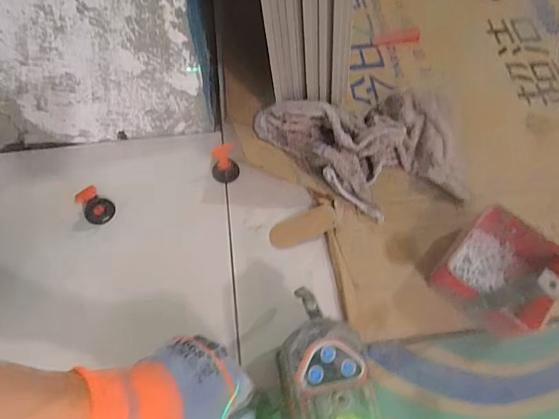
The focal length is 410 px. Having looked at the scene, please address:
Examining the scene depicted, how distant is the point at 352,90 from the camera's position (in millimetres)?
559

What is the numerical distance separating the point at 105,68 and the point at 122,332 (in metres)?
0.273

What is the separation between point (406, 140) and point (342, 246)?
148mm

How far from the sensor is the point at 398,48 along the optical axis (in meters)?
0.580

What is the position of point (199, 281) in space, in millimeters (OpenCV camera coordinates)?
(-86, 78, 447)

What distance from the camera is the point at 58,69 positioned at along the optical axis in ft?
1.368

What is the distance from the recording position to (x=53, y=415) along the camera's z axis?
0.801ft

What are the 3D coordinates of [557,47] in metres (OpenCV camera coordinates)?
(0.397, -0.232, 0.589)

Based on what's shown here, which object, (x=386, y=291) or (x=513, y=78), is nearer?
(x=386, y=291)

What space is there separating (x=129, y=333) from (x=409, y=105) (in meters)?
0.401

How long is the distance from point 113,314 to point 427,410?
326 mm

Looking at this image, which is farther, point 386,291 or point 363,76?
point 363,76

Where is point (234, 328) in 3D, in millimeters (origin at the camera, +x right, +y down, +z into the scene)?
(-47, 123, 425)

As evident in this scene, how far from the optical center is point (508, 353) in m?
0.413

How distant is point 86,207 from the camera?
0.455 metres

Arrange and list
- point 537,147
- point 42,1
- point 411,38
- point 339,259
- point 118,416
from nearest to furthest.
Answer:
point 118,416 → point 42,1 → point 339,259 → point 537,147 → point 411,38

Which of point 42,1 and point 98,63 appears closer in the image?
point 42,1

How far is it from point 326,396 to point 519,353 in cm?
24.5

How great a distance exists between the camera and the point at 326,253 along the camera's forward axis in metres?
0.454

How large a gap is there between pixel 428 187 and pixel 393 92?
0.128 m

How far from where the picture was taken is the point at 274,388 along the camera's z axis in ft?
1.297

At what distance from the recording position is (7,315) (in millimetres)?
423

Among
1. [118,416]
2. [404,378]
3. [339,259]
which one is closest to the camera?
[118,416]
